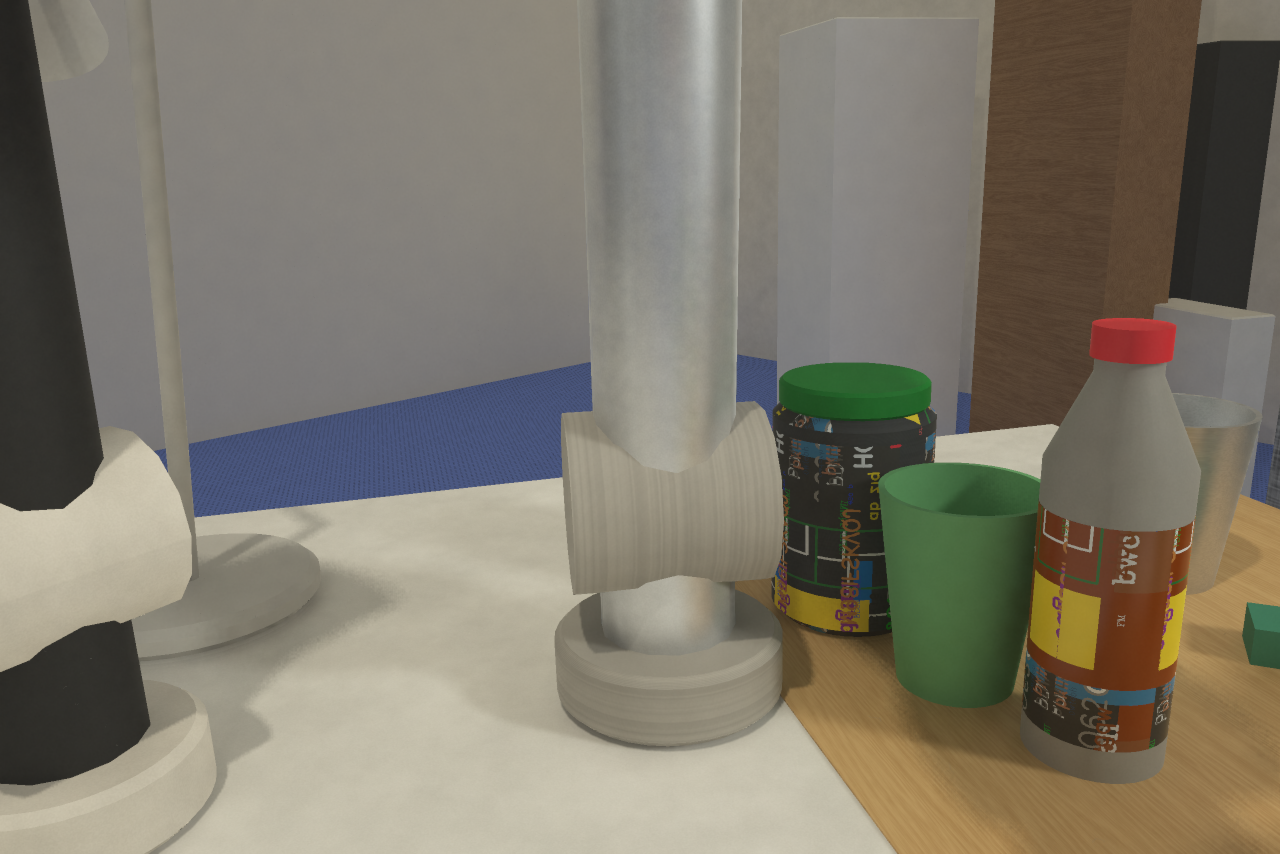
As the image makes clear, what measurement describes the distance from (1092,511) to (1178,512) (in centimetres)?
3.1

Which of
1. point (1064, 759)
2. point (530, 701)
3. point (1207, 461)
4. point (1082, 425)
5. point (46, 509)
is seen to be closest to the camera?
point (46, 509)

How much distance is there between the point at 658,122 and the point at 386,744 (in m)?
0.30

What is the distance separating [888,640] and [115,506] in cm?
38.3

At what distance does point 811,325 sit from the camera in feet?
9.90

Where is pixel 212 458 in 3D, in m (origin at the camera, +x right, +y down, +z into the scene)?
(-1.367, 0.101, 3.158)

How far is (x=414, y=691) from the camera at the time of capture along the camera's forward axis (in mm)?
504

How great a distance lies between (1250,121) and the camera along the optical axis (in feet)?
9.12

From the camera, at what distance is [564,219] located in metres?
4.22

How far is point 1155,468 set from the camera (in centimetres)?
37.9

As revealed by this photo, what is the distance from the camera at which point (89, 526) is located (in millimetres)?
367

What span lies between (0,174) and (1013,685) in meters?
0.47

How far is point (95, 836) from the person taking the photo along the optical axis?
371 mm

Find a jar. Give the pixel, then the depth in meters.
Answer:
[838, 487], 0.517 meters

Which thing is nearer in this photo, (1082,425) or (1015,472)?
(1082,425)

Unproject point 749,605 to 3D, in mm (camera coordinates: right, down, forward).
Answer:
(56, 92, 507)

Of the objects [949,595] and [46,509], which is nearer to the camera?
[46,509]

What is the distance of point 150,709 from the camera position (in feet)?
1.41
